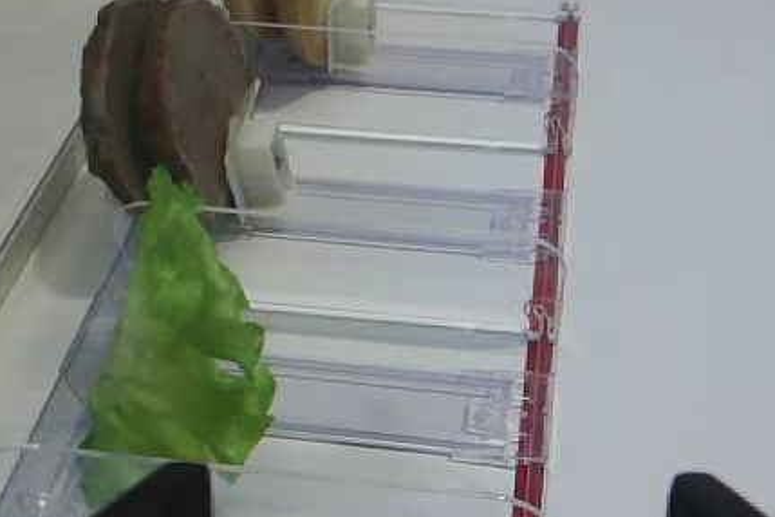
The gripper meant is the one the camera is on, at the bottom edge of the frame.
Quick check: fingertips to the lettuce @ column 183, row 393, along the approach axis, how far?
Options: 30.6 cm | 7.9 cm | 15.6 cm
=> 15.6 cm
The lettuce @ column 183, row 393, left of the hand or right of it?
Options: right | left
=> left
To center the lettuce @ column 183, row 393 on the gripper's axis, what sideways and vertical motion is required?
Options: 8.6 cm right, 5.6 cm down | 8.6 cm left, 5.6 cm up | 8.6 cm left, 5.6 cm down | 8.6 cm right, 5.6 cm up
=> 8.6 cm left, 5.6 cm down
